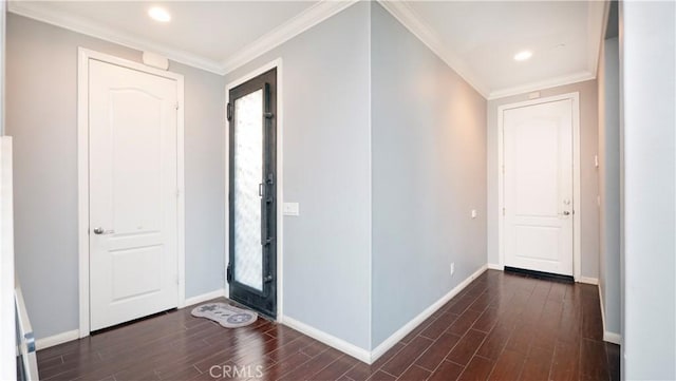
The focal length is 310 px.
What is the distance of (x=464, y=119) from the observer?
156 inches

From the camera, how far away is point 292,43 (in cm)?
284

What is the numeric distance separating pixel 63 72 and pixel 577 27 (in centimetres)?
459

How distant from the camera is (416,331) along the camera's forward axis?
2732 mm

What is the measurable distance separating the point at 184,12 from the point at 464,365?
11.6ft

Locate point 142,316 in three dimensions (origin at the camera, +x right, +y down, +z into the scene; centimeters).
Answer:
(-193, 124, 303)

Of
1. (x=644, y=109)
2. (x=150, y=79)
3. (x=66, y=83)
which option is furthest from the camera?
(x=150, y=79)

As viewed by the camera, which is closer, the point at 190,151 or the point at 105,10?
the point at 105,10

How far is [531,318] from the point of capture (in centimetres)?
300

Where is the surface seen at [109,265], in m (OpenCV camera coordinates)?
(-2.12, 0.70, 2.86)

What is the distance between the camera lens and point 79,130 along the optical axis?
2.69 meters

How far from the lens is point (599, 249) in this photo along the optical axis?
3.50 m

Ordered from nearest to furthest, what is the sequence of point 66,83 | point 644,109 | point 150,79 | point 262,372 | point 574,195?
point 644,109 < point 262,372 < point 66,83 < point 150,79 < point 574,195

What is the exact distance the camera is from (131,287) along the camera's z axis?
9.80ft

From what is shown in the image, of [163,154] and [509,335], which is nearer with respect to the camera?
[509,335]

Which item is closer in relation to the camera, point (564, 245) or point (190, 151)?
point (190, 151)

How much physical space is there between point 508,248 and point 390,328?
10.1 feet

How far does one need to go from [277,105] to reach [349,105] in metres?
0.92

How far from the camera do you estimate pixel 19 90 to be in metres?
2.41

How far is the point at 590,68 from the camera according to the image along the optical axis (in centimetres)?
380

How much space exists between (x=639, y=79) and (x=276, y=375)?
2524 millimetres

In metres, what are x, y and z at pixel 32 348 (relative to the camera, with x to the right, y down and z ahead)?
(-1.07, 0.56, 1.08)

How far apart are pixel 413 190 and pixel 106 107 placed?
2.92m
